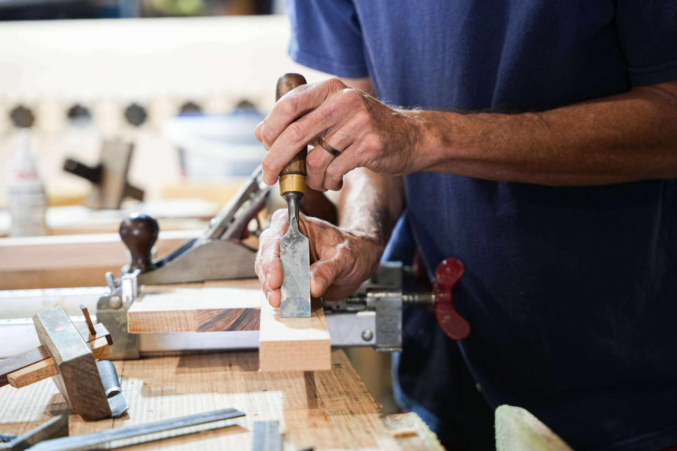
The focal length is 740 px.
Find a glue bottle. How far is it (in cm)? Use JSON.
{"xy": [26, 193], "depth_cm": 138.2}
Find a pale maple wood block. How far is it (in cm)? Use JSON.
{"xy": [196, 308], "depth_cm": 84.6}
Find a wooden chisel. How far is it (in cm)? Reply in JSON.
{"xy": [293, 234], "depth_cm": 78.4}
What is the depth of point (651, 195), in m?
0.990
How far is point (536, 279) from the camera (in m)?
1.002
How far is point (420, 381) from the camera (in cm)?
115.9
